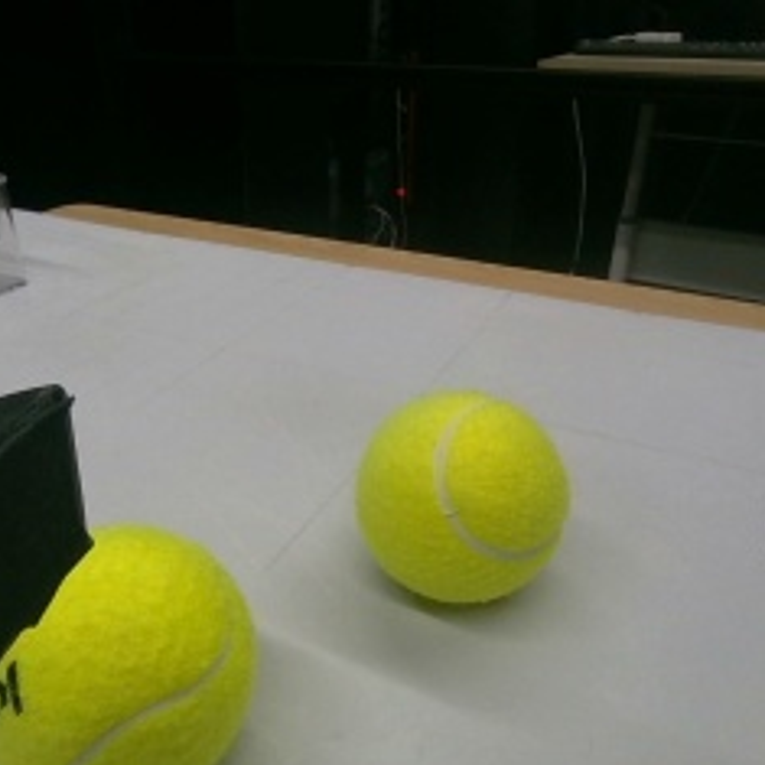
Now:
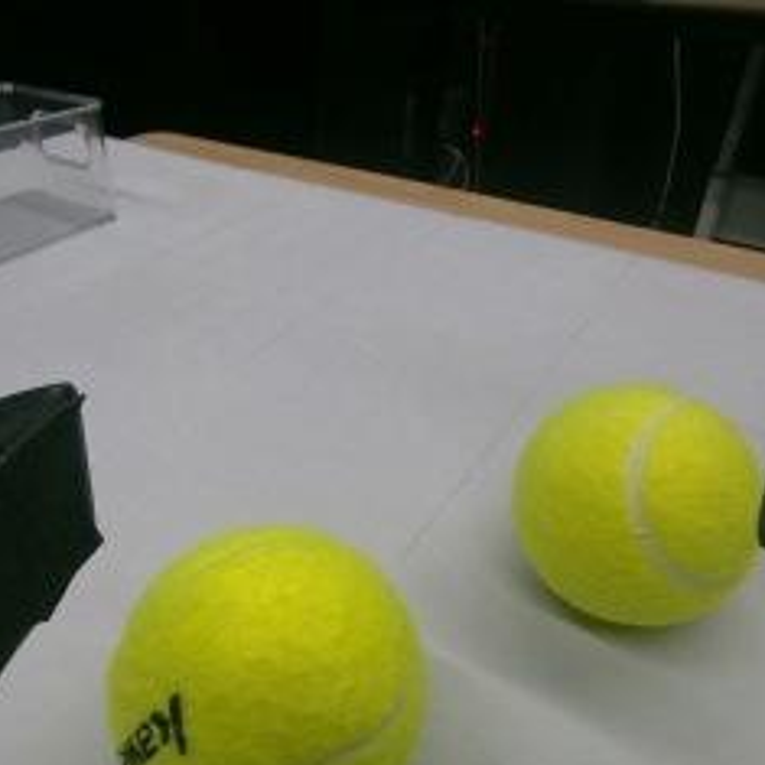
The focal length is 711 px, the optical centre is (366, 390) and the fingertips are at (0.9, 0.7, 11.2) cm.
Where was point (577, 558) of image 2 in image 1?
[400, 542]
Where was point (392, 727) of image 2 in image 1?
[210, 682]
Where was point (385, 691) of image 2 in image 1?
[202, 650]
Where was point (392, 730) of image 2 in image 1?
[210, 685]
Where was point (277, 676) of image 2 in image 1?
[99, 638]
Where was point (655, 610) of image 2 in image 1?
[474, 584]
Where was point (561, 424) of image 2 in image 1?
[387, 429]
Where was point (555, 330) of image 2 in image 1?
[430, 361]
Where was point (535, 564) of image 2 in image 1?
[375, 555]
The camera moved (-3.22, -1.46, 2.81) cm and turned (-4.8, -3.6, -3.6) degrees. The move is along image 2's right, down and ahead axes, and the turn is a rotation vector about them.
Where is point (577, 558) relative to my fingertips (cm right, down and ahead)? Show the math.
Same point in image 1: (400, 542)
Lens distortion: small
Corrected for the turn = (400, 542) rotated by (4.8, 3.6, 3.6) degrees = (436, 484)
Disparity in x = 436 - 577 = -141 px
Pixels from centre = 436 - 366 = 70 px
Depth = (focal length × move right - pixels from centre × move ahead) / disparity = (711 × (-3.22) - 70 × 2.81) / (-141) = (-2289.42 - 196.7) / (-141) = -2486.12 / (-141) = 17.6 cm
Right of the camera = (x - centre x) × depth / focal length = (577 - 366) × 17.6 / 711 = 5.2 cm
Down from the camera = (y - centre y) × depth / focal length = (558 - 390) × 17.6 / 711 = 4.2 cm
Offset = (right, down, depth) - fingertips = (5.2, 4.2, 17.6) - (0.9, 0.7, 11.2) = (4.3, 3.5, 6.4) cm
Between the fingers? no
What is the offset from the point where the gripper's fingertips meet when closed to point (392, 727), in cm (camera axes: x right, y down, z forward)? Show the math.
Same point in image 1: (210, 682)
Lens distortion: small
Corrected for the turn = (210, 682) rotated by (4.8, 3.6, 3.6) degrees = (245, 603)
Disparity in x = 245 - 392 = -147 px
Pixels from centre = 245 - 366 = -121 px
Depth = (focal length × move right - pixels from centre × move ahead) / disparity = (711 × (-3.22) - (-121) × 2.81) / (-147) = (-2289.42 - (-340.01)) / (-147) = -1949.41 / (-147) = 13.3 cm
Right of the camera = (x - centre x) × depth / focal length = (392 - 366) × 13.3 / 711 = 0.5 cm
Down from the camera = (y - centre y) × depth / focal length = (727 - 390) × 13.3 / 711 = 6.3 cm
Offset = (right, down, depth) - fingertips = (0.5, 6.3, 13.3) - (0.9, 0.7, 11.2) = (-0.4, 5.6, 2.1) cm
Between the fingers? no
